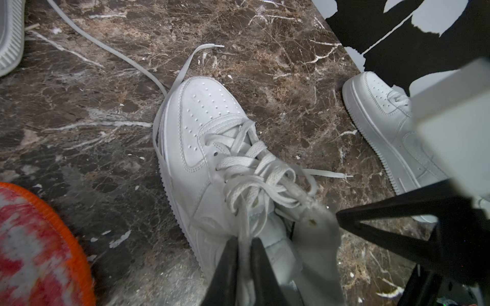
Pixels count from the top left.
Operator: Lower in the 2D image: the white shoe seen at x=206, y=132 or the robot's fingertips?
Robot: the robot's fingertips
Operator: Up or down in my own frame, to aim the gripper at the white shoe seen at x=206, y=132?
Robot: up
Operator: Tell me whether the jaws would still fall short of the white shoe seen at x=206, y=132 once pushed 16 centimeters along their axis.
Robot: no
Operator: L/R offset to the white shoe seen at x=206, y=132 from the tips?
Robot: left: 3.2 centimeters
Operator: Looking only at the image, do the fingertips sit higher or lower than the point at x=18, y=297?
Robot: higher
